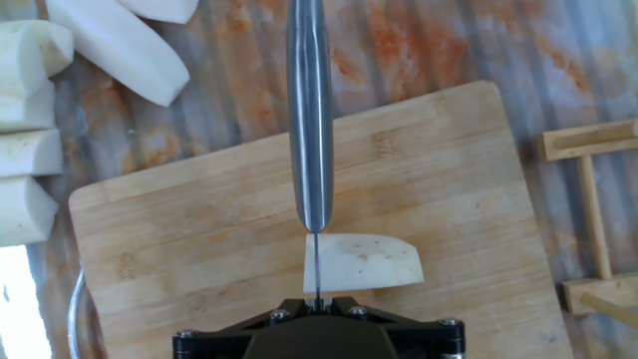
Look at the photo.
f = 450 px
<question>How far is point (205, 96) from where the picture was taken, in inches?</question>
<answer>14.4 inches.</answer>
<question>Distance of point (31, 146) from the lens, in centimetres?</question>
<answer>34.1 centimetres.</answer>
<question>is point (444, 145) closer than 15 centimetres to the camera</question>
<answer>No.</answer>
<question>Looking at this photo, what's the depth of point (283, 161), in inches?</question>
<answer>13.5 inches.</answer>
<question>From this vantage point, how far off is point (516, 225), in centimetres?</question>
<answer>33.2 centimetres.</answer>
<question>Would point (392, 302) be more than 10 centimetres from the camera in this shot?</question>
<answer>Yes.</answer>
